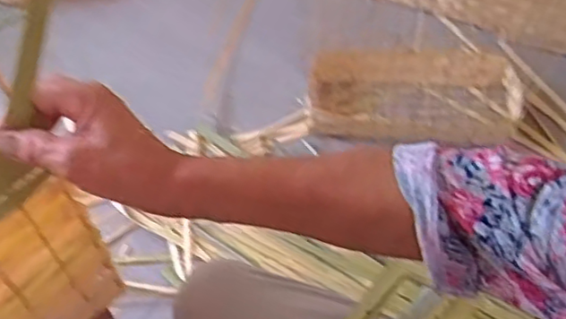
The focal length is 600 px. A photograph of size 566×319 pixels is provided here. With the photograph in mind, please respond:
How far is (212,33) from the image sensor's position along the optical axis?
58.54 inches

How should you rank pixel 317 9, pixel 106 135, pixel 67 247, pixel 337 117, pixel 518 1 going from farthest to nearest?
1. pixel 317 9
2. pixel 518 1
3. pixel 337 117
4. pixel 67 247
5. pixel 106 135

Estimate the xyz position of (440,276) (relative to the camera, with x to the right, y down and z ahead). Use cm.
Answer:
(10.1, 7.5, 38.6)

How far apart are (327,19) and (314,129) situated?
1.345 feet

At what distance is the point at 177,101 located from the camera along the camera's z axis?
1416 mm

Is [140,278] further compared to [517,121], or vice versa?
[517,121]

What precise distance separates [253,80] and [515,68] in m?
0.577

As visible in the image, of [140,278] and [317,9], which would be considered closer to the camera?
[140,278]

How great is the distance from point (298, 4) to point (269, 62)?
0.696 feet

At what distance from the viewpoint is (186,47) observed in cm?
146.2

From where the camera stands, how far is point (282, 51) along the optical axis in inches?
57.67

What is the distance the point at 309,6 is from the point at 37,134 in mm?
1229

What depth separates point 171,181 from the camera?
39.0cm

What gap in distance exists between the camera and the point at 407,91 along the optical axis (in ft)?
4.318

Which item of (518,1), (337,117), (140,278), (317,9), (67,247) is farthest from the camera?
(317,9)

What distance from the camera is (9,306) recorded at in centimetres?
48.8

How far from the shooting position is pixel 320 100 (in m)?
1.268

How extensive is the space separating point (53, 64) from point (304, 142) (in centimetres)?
64.7

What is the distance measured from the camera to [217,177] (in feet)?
1.275

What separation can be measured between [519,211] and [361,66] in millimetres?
1025

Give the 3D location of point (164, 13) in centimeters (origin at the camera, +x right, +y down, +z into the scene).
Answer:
(-29.3, -36.0, 149.0)

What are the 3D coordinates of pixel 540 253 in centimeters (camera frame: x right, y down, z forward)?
(14.0, 5.1, 32.9)

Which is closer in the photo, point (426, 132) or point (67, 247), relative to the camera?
point (67, 247)
